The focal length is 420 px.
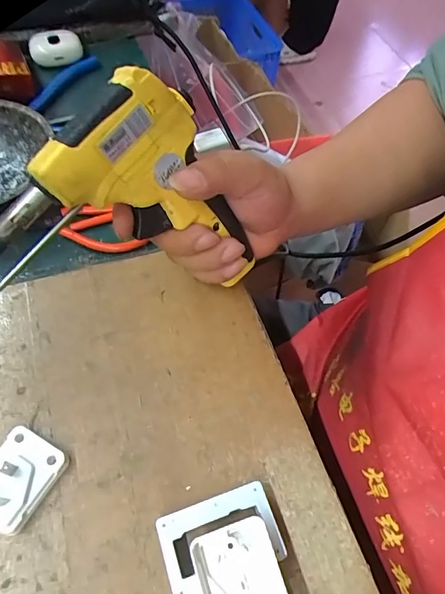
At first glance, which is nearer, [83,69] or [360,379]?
[360,379]

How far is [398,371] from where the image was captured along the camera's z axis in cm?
24.2

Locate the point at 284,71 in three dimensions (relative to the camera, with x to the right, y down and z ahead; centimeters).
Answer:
(24.2, -88.7, 164.0)

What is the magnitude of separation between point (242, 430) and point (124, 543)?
0.09 meters

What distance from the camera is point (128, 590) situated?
0.715ft

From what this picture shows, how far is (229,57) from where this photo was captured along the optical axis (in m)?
0.97

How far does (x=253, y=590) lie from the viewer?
0.660ft

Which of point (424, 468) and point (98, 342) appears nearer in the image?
point (424, 468)

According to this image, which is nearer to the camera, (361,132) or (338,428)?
(338,428)

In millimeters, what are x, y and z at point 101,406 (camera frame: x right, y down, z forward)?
(-77, 70, 266)

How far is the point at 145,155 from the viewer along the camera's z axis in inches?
9.12

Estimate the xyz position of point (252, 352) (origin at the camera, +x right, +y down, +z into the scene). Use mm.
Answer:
(21, 39, 293)

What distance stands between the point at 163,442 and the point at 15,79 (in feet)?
1.16

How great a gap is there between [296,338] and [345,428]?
11.8 cm

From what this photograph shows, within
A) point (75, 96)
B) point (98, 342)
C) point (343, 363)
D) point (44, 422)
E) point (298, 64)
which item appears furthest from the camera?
point (298, 64)

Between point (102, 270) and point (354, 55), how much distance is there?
198.1 cm

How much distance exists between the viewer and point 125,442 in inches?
10.09

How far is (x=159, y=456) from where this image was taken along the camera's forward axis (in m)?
0.25

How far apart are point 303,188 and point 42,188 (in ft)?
0.59

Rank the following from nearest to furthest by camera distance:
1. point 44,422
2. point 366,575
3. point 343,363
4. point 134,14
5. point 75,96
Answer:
point 366,575 → point 44,422 → point 343,363 → point 75,96 → point 134,14

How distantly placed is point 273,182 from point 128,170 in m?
0.09

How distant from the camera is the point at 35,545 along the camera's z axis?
8.88 inches

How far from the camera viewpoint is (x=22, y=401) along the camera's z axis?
26.5 cm
